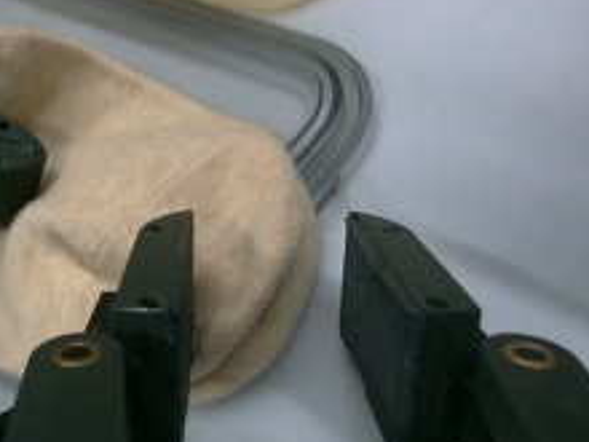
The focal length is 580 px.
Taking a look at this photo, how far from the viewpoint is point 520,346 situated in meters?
0.072

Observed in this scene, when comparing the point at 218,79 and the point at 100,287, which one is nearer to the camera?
the point at 100,287

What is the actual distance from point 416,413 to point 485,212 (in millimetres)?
63

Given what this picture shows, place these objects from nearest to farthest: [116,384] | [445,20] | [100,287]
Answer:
[116,384]
[100,287]
[445,20]

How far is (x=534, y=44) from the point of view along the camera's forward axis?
15.1 cm

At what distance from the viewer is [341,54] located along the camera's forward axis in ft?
0.526

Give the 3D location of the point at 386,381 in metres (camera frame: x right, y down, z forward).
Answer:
(0.012, 0.022, 0.081)

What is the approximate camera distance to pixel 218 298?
0.297ft

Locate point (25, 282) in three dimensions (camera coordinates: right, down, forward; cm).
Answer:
(-4.9, 1.1, 10.0)

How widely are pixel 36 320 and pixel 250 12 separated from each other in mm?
121

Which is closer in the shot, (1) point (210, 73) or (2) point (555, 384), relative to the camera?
(2) point (555, 384)

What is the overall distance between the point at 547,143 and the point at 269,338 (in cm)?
7.6

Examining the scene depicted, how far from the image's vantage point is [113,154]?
0.111 m

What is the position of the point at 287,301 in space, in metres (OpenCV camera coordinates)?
(-0.001, 0.014, 0.099)

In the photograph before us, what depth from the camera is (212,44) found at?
0.576 feet

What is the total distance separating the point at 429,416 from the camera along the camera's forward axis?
0.246ft

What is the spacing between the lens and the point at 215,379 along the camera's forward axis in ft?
0.336

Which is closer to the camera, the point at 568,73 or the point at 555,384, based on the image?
the point at 555,384

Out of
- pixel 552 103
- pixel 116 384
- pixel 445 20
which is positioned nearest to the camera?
pixel 116 384

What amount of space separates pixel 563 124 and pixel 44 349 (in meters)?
0.119

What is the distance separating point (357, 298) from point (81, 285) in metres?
0.047

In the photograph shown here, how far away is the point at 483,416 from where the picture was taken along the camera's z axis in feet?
0.224
